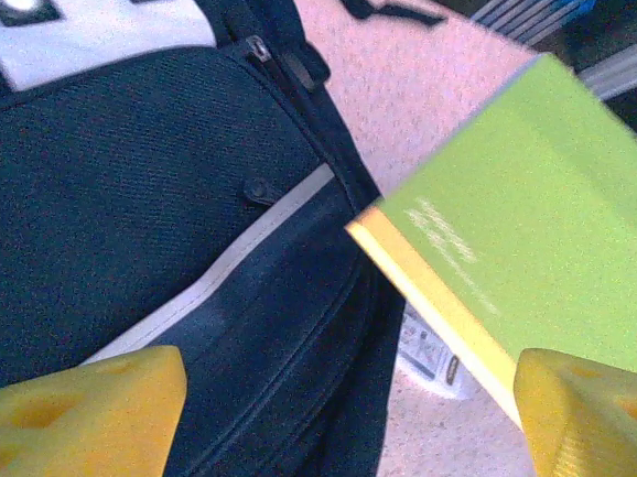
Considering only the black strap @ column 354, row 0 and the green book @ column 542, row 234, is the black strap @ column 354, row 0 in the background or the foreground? The background
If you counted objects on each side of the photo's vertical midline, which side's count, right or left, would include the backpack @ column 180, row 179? Left
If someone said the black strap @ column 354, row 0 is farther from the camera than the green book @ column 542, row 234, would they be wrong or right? Right
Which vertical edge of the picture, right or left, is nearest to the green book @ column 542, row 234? Right
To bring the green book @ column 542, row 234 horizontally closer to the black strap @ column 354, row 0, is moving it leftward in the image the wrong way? No
